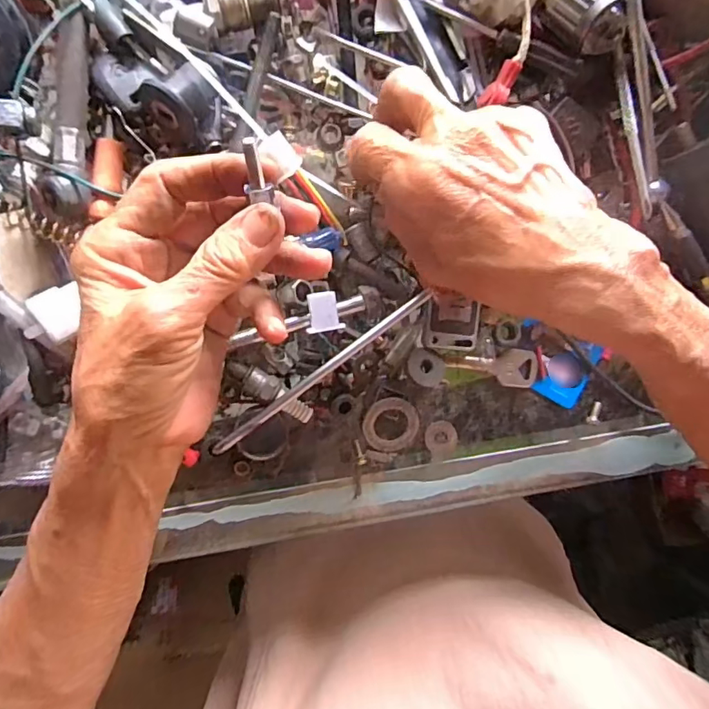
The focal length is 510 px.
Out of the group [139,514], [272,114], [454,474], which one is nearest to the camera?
[139,514]

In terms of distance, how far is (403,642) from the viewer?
1.036 ft

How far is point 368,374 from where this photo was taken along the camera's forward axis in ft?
0.975

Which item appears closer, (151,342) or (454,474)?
(151,342)

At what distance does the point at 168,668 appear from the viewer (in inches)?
40.53

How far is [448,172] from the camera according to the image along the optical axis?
202 mm

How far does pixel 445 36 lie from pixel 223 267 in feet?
0.623

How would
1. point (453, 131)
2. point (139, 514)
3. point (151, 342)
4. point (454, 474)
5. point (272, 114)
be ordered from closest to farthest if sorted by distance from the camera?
point (151, 342) → point (453, 131) → point (139, 514) → point (272, 114) → point (454, 474)

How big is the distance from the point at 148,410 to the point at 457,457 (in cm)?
18.7

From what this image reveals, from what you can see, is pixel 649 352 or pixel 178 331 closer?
pixel 178 331

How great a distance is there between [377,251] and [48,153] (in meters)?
0.171

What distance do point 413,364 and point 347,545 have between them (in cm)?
23.2

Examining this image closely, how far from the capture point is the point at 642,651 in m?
0.279

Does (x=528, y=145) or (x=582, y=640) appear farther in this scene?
(x=582, y=640)

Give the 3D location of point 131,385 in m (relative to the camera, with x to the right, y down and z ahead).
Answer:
(-0.082, 0.011, 0.187)

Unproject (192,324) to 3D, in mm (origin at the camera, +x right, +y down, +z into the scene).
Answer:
(-60, -11, 190)

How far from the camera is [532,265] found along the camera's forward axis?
0.670 ft

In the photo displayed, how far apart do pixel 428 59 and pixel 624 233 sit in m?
0.142

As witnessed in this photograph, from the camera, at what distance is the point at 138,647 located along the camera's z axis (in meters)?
1.030

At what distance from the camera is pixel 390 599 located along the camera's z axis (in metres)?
0.364

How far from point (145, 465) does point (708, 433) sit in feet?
0.909

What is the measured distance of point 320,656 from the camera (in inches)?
12.55

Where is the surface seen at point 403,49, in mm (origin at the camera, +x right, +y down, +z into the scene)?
(27, -168, 281)
